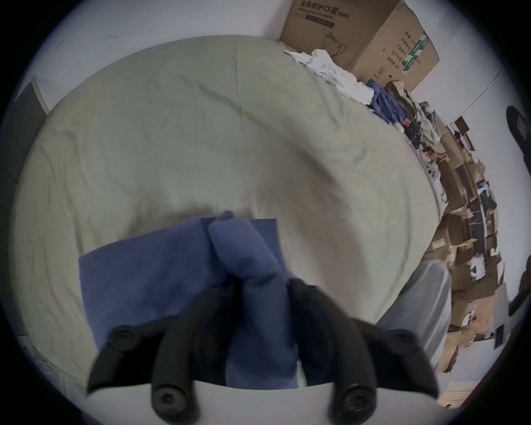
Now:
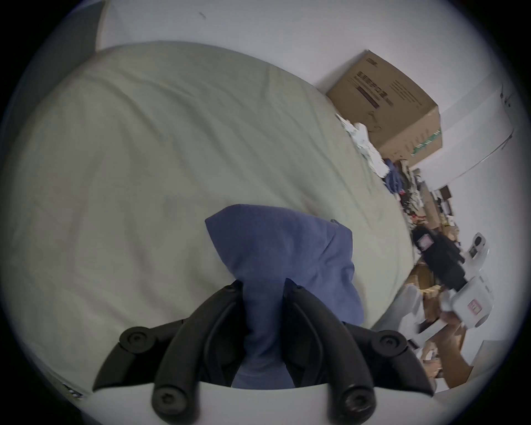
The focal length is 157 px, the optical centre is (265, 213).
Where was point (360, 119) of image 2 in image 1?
[318, 46]
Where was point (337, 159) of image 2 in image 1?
[252, 91]
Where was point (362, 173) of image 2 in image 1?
[318, 98]
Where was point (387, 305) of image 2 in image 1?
[384, 309]
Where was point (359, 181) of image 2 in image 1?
[305, 108]
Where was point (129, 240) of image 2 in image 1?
out of view
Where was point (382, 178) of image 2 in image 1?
[368, 105]
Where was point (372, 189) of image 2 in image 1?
[342, 116]
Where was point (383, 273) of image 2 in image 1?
[371, 256]
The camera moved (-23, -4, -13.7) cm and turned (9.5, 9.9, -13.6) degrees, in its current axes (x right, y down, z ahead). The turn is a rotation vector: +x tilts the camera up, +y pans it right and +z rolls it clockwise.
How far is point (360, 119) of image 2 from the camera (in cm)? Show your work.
In image 1: (318, 46)
Lens distortion: too large to triangulate
Depth ≈ 67.9 cm
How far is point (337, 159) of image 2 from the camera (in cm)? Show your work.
In image 1: (252, 91)
Lens distortion: too large to triangulate
Depth ≈ 41.5 cm
